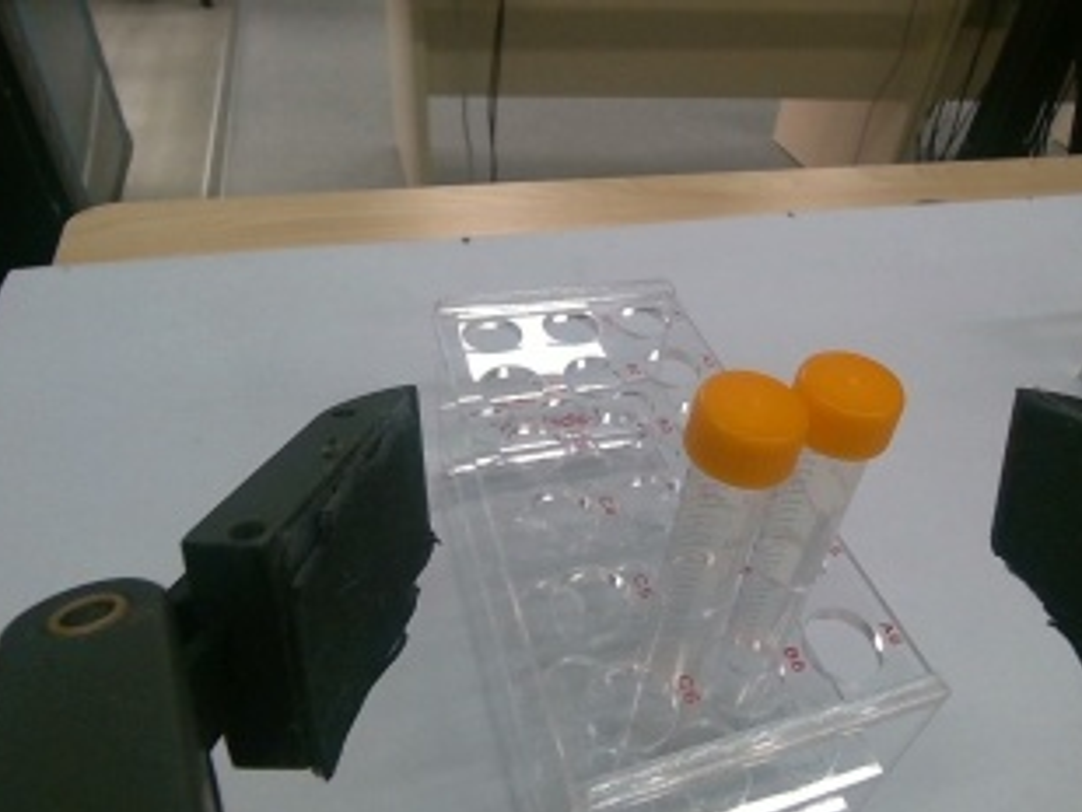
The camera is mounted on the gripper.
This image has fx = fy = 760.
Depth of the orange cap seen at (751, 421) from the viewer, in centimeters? 13.2 centimeters
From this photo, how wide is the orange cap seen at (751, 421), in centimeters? 2.0 centimeters
